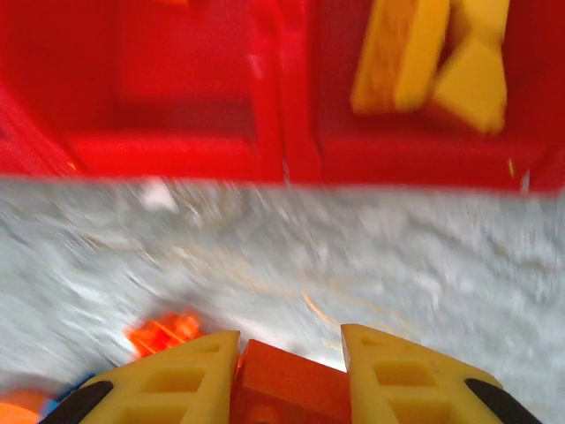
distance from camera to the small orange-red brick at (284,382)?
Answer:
0.078 metres
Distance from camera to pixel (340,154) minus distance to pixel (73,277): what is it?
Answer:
-0.071 metres
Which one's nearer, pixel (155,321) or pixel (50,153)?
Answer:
pixel (50,153)
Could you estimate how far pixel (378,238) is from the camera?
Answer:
0.192 metres
